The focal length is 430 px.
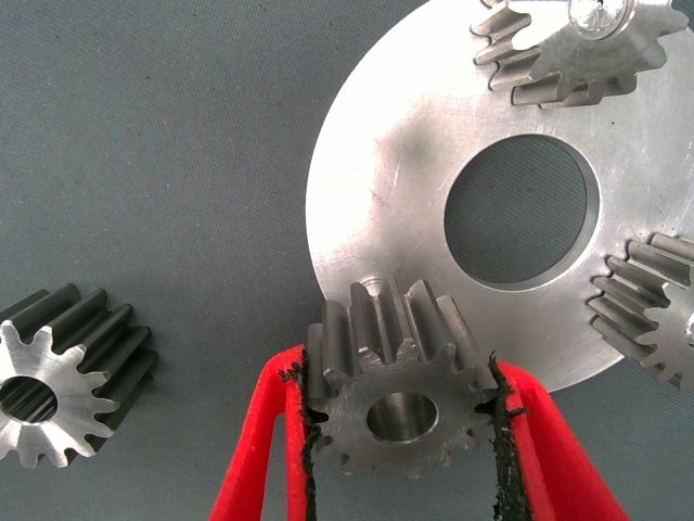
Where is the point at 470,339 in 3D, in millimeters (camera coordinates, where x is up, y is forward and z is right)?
(-15, 88, 24)

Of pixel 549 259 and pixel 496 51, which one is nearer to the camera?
pixel 496 51

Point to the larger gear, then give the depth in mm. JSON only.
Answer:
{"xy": [54, 375], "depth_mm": 120}

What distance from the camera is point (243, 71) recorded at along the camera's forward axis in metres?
0.126

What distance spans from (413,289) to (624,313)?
0.079m

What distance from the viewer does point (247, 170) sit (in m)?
0.135

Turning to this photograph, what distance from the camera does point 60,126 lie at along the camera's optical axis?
0.128 meters

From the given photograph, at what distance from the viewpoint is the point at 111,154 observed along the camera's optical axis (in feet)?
0.431

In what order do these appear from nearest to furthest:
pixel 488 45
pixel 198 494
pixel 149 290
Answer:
pixel 488 45
pixel 149 290
pixel 198 494

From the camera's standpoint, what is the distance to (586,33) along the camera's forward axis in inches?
3.80

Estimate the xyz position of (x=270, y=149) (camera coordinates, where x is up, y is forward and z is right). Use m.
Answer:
(0.037, 0.133, -0.026)

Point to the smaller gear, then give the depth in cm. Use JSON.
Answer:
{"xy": [390, 417], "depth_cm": 9.3}

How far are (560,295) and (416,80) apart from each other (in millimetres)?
87

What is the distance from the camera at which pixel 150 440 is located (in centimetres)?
16.6

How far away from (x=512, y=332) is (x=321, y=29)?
0.118 m

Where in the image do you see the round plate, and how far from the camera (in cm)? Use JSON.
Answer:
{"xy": [380, 185], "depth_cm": 13.2}

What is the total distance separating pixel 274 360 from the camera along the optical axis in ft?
0.291

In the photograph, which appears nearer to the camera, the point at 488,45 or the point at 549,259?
the point at 488,45

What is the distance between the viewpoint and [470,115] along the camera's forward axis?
0.418 ft

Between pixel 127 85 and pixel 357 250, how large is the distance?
0.086m
